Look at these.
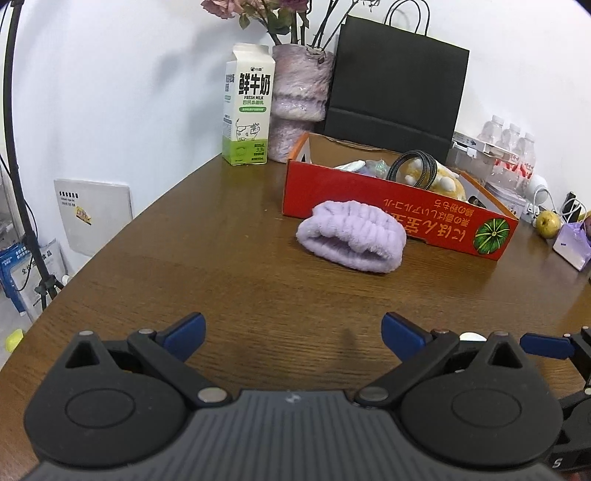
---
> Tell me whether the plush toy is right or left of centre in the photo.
right
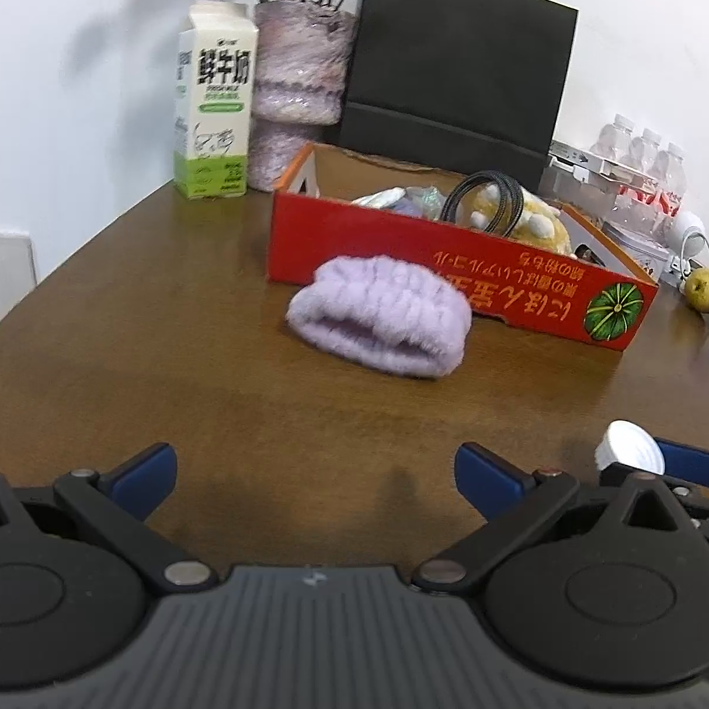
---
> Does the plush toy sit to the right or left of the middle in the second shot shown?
right
